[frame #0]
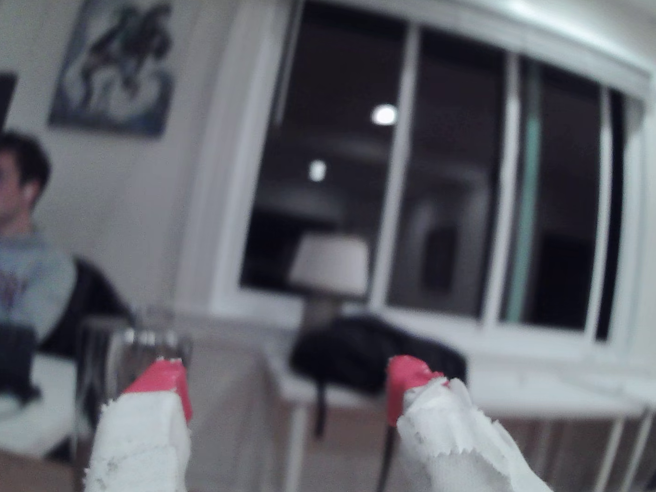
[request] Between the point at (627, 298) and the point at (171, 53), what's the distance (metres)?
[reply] 1.87 meters
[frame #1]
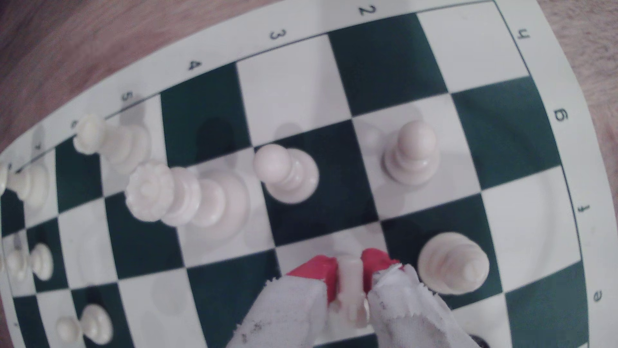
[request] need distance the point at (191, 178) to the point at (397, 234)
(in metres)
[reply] 0.07 meters
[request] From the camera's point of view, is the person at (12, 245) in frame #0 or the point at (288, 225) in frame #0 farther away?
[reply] The point at (288, 225) in frame #0
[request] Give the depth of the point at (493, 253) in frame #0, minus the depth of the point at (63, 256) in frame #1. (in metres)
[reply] 1.77 meters
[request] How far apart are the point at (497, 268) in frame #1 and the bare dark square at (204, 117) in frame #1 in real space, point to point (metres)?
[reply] 0.13 meters
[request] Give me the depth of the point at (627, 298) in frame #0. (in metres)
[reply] 1.94 meters
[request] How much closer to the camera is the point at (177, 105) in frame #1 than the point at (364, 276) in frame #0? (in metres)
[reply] 1.37 meters
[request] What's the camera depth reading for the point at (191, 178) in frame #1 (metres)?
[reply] 0.11 meters
